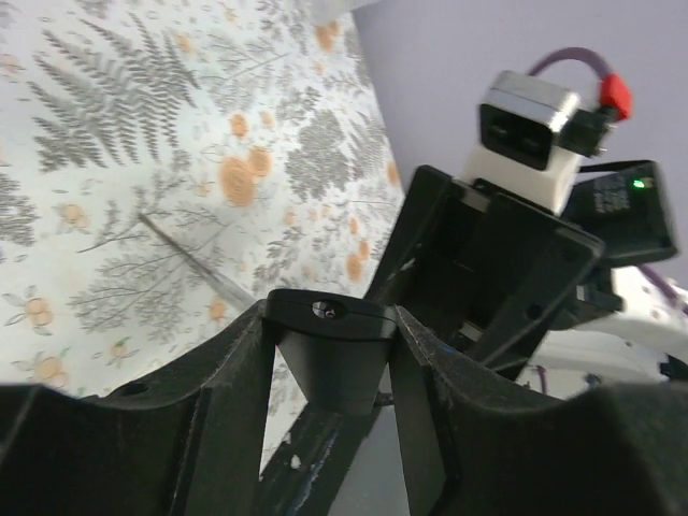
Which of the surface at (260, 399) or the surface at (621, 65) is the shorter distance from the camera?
The surface at (260, 399), by the look of it.
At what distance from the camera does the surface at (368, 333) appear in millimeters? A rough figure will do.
123 mm from the camera.
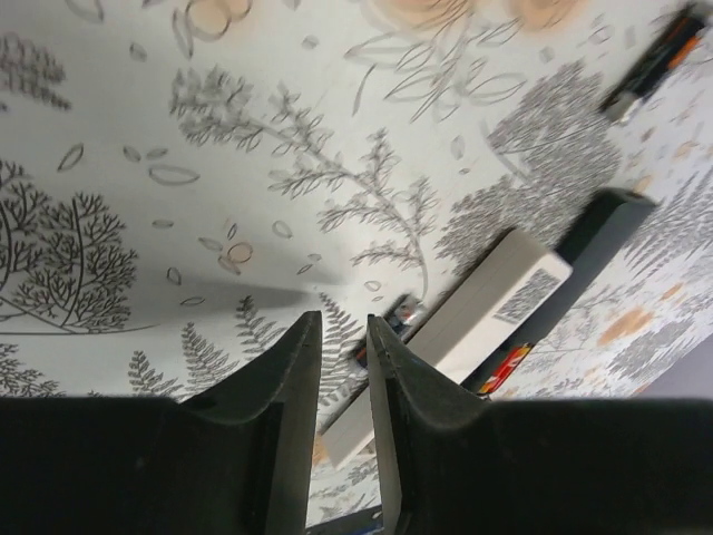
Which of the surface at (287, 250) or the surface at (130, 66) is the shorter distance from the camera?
The surface at (130, 66), by the look of it.
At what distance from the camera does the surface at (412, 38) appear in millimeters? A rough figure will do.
109 mm from the camera.
